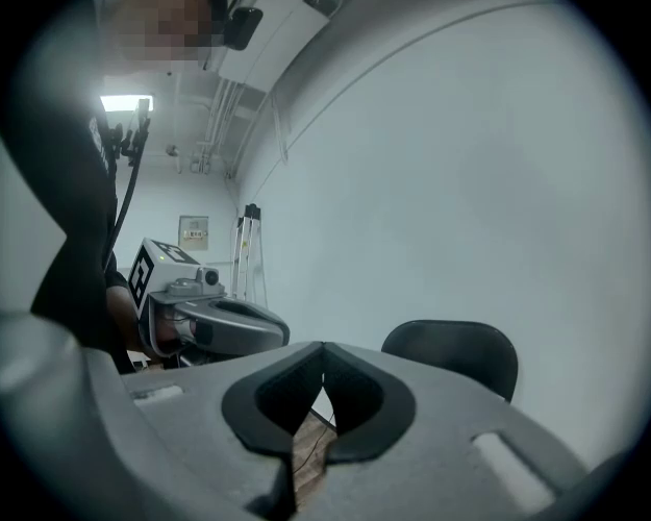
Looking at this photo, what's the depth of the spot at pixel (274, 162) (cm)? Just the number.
131.5

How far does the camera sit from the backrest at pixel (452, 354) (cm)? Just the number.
34.4

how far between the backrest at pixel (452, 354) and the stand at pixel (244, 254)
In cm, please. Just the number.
159.1

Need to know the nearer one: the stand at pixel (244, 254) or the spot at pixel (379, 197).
spot at pixel (379, 197)

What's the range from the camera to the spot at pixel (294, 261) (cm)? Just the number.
104.1

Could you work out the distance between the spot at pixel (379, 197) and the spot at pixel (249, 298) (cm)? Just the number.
136.9

